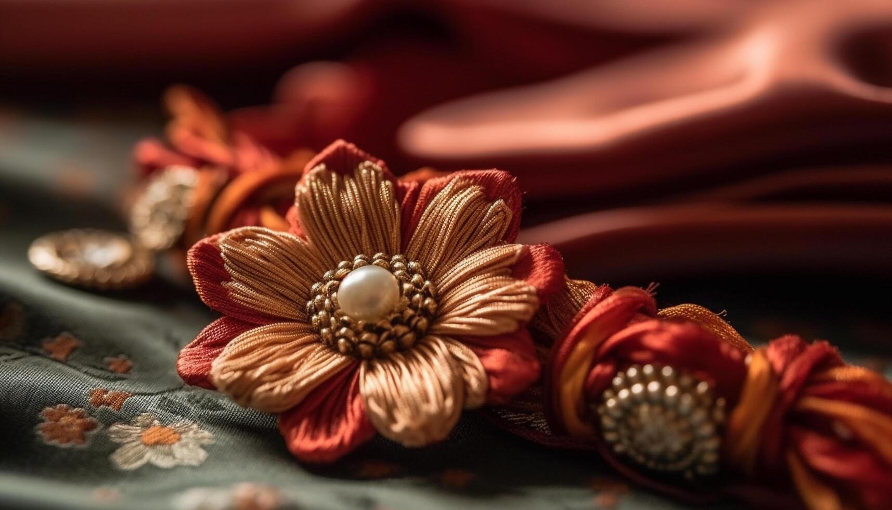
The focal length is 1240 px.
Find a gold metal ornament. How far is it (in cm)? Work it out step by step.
Location: (663, 420)
Edges: (604, 391), (718, 447)
Size in pixels = √((718 − 604)² + (447 − 391)²) = 127 px
Physical size ≈ 1.6 cm
Depth = focal length × physical size ÷ size in pixels = 1240 × 1.6 ÷ 127 = 15.6 cm
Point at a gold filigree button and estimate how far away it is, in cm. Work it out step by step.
Location: (92, 259)
Edges: (28, 250), (153, 267)
Size in pixels = √((153 − 28)² + (267 − 250)²) = 126 px
Physical size ≈ 2.2 cm
Depth = focal length × physical size ÷ size in pixels = 1240 × 2.2 ÷ 126 = 21.7 cm
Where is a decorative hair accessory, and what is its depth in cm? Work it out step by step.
Location: (373, 305)
Edges: (180, 353), (560, 259)
Size in pixels = √((560 − 180)² + (353 − 259)²) = 391 px
Physical size ≈ 5.3 cm
Depth = focal length × physical size ÷ size in pixels = 1240 × 5.3 ÷ 391 = 16.8 cm
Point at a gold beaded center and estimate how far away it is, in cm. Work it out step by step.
Location: (384, 328)
Edges: (311, 321), (435, 298)
Size in pixels = √((435 − 311)² + (321 − 298)²) = 126 px
Physical size ≈ 1.7 cm
Depth = focal length × physical size ÷ size in pixels = 1240 × 1.7 ÷ 126 = 16.7 cm
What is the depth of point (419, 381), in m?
0.16
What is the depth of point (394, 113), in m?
0.25
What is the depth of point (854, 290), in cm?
20.6
